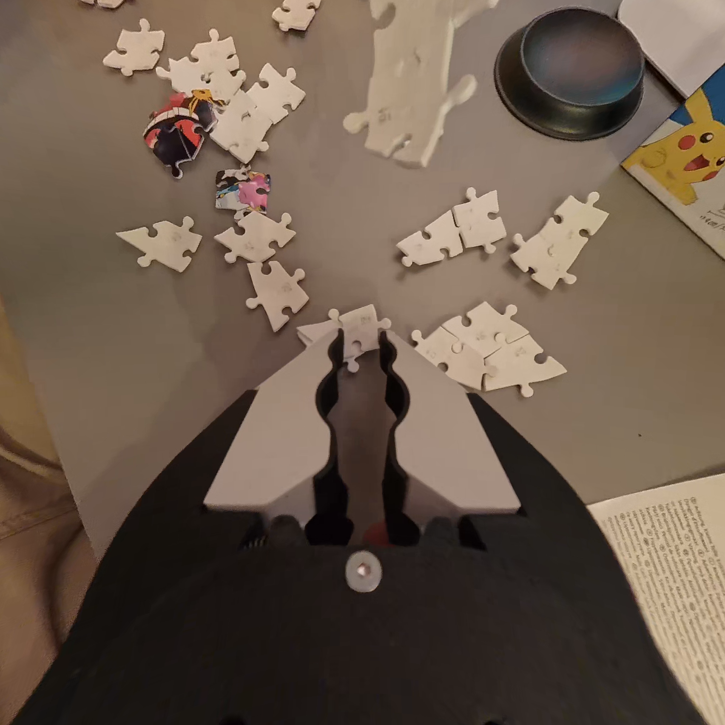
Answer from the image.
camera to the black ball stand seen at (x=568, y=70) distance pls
Close to 17.7 cm.
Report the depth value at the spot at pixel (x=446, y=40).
It's about 6.8 cm away.
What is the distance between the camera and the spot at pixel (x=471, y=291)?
I'd say 16.6 cm.
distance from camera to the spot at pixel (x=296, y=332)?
16.0 cm.
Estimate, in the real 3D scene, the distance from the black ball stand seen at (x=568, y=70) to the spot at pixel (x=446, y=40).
The distance is about 17.7 cm.
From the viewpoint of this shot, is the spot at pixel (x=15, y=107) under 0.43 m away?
yes
